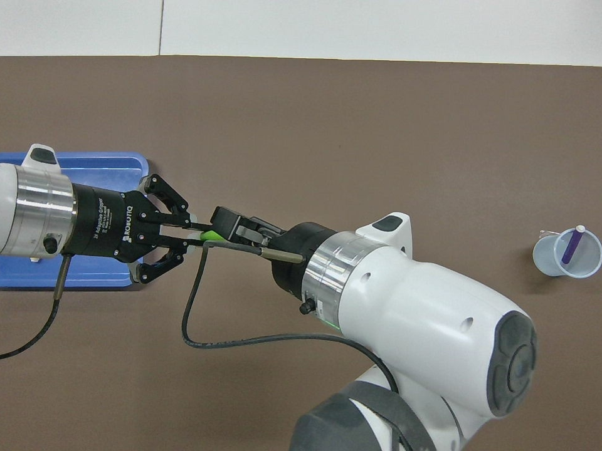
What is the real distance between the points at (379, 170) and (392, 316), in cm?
61.8
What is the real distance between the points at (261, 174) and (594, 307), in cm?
72.8
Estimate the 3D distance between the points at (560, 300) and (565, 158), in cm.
29.6
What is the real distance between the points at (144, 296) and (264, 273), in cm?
23.9
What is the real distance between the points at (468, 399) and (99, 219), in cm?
39.1
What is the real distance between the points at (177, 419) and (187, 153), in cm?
52.6
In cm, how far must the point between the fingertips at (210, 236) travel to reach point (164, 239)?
7.6
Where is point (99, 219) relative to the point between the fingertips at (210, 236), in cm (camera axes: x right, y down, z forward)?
-7.3, -2.1, -14.1
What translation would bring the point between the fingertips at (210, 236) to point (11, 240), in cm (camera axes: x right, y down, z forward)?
-12.4, -0.1, -19.4
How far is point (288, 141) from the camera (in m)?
0.908
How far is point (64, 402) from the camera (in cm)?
81.7
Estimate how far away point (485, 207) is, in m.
0.893
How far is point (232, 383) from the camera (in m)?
0.827
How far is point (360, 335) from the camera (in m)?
0.341
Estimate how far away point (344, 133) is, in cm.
92.0
